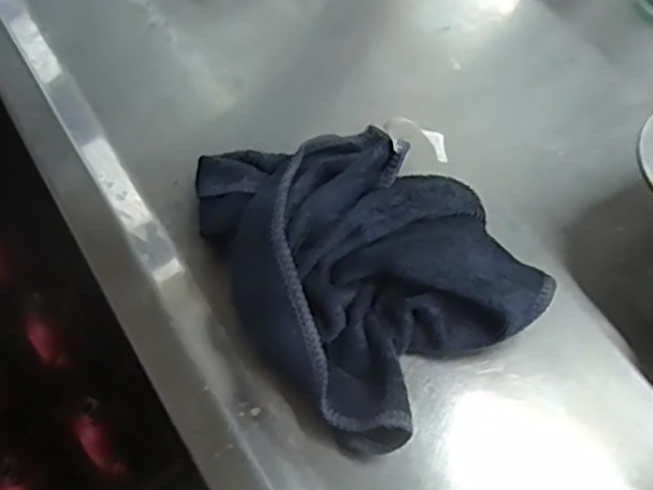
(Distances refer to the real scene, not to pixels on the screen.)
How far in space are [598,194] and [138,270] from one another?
0.876ft

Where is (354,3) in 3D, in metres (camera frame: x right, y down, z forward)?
(0.026, -0.223, 0.637)

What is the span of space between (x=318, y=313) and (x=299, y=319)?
1.4 cm

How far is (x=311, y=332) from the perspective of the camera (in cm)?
32.3

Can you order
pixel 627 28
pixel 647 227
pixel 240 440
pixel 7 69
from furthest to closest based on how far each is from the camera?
pixel 627 28 → pixel 7 69 → pixel 647 227 → pixel 240 440

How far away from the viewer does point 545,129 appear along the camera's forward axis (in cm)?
43.3

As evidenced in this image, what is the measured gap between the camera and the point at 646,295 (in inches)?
14.78

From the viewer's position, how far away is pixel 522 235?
1.284ft

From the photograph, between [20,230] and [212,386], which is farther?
[20,230]

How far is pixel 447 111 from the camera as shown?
0.432m

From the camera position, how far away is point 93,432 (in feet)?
2.532

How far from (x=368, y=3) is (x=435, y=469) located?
45.6 centimetres

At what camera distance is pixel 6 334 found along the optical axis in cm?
82.0

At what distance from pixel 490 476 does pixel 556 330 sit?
8.4 cm

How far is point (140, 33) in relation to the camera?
54.2 cm

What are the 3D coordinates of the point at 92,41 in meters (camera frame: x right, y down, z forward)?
(-0.178, -0.154, 0.524)

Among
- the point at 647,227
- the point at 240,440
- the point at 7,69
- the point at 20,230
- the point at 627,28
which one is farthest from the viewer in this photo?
the point at 20,230

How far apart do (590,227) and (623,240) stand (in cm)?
1.9

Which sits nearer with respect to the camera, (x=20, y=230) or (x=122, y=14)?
(x=122, y=14)

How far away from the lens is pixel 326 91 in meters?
0.692

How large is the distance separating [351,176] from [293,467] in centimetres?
14.3

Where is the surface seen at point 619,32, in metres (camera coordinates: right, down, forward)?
(0.204, -0.148, 0.481)

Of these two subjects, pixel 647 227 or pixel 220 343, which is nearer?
pixel 220 343
